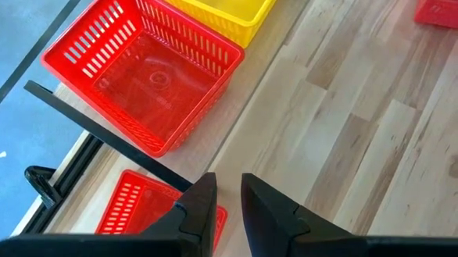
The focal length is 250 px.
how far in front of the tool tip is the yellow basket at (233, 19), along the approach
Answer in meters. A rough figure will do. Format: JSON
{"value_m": 0.15}
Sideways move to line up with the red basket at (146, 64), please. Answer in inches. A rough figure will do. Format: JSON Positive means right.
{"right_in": -3}
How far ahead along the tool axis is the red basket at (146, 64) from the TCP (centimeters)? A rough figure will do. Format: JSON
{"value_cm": 19}
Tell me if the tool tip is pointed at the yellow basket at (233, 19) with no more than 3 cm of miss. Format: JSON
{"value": false}
